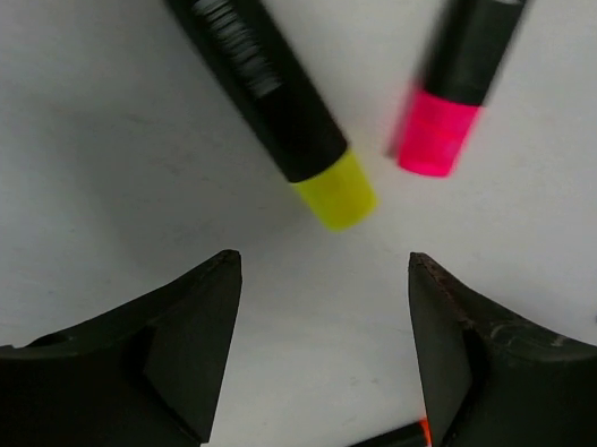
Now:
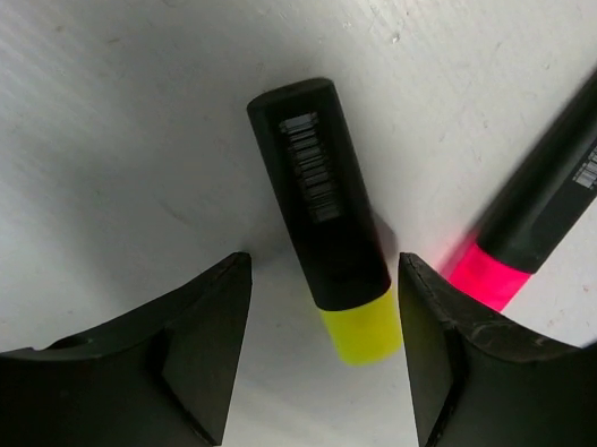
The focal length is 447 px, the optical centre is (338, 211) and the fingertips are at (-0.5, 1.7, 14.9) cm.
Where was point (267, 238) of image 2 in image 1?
[227, 127]
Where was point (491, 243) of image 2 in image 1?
[436, 85]
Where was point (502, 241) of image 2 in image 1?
[445, 80]
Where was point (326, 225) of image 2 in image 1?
[270, 98]
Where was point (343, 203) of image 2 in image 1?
[280, 72]
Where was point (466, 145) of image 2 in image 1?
out of view
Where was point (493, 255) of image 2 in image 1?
[441, 95]
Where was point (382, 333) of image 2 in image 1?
[356, 193]
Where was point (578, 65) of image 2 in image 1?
out of view
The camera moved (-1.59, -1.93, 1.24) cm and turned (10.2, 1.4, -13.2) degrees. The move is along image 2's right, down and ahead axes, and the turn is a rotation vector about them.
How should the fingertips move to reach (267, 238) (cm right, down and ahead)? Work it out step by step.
Same point in image 1: (227, 127)
Lens distortion: small
Without the rotation = (227, 127) rotated by (-10.2, -1.4, 13.2) degrees = (231, 183)
Parallax in y = 183 − 238 = -55 px
Pixels from centre = 183 − 211 = -28 px
Depth = (focal length × move down − pixels from centre × move ahead) ÷ parallax = (447 × (-1.93) − (-28) × 1.24) ÷ (-55) = (-862.71 − (-34.72)) ÷ (-55) = -827.99 ÷ (-55) = 15.1 cm
Right of the camera = (x − centre x) × depth ÷ focal length = (267 − 338) × 15.1 ÷ 447 = -2.4 cm
Down from the camera = (y − centre y) × depth ÷ focal length = (238 − 211) × 15.1 ÷ 447 = 0.9 cm
From the fingertips = (right, down, depth) − fingertips = (-2.4, 0.9, 15.1) − (-0.5, 1.7, 14.9) = (-1.9, -0.8, 0.2) cm
Between the fingers? maybe
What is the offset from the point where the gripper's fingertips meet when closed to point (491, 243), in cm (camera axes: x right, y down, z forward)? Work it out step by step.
Same point in image 1: (436, 85)
Lens distortion: small
Without the rotation = (436, 85) rotated by (-10.2, -1.4, 13.2) degrees = (438, 191)
Parallax in x = 438 − 491 = -53 px
Pixels from centre = 438 − 338 = 100 px
Depth = (focal length × move right − pixels from centre × move ahead) ÷ parallax = (447 × (-1.59) − 100 × 1.24) ÷ (-53) = (-710.73 − 124) ÷ (-53) = -834.73 ÷ (-53) = 15.7 cm
Right of the camera = (x − centre x) × depth ÷ focal length = (491 − 338) × 15.7 ÷ 447 = 5.4 cm
Down from the camera = (y − centre y) × depth ÷ focal length = (243 − 211) × 15.7 ÷ 447 = 1.1 cm
From the fingertips = (right, down, depth) − fingertips = (5.4, 1.1, 15.7) − (-0.5, 1.7, 14.9) = (5.9, -0.6, 0.8) cm
Between the fingers? no
